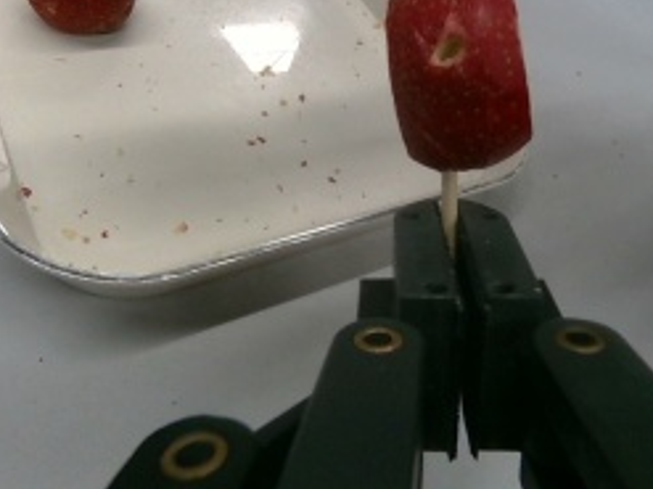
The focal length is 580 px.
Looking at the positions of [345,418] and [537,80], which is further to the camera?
[537,80]

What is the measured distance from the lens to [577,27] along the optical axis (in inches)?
10.78

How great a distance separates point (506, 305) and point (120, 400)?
3.31 inches

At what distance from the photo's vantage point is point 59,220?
0.138 metres

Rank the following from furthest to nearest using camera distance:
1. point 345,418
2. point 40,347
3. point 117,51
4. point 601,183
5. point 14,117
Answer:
point 601,183
point 117,51
point 14,117
point 40,347
point 345,418

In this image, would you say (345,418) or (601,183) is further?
(601,183)

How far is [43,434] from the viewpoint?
0.115m

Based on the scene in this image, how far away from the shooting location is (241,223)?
0.150 metres

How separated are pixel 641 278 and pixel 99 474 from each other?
0.532 ft

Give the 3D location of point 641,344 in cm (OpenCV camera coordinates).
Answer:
(9.3, 3.0, 16.3)

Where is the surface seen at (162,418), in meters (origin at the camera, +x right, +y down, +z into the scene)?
(-0.032, 0.035, 0.121)

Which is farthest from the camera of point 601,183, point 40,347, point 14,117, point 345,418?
point 601,183

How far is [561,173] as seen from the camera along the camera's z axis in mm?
201

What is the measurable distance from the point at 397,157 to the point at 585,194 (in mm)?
73

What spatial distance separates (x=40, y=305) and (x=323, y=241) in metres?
0.062

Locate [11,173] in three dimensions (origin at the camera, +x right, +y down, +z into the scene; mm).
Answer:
(-73, -17, 142)

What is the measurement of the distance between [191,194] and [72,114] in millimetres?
39

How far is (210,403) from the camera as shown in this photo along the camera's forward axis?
0.410ft

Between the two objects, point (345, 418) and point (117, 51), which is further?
point (117, 51)

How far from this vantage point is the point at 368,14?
0.730ft

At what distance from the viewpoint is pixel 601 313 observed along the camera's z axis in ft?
0.546

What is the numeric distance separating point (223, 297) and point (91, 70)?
0.080 m

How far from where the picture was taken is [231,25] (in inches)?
7.68
